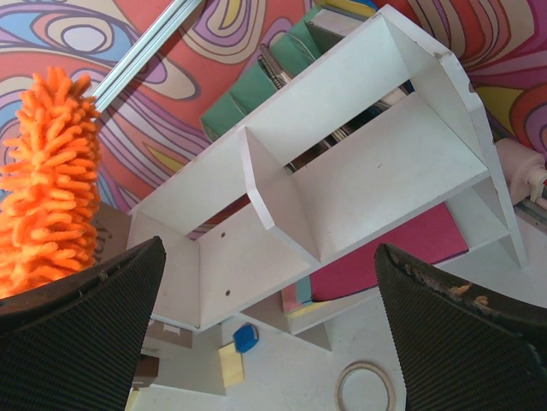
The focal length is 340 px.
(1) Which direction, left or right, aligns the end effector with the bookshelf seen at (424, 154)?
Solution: Right.
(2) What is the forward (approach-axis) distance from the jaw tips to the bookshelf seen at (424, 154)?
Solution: Roughly 18.8 cm.
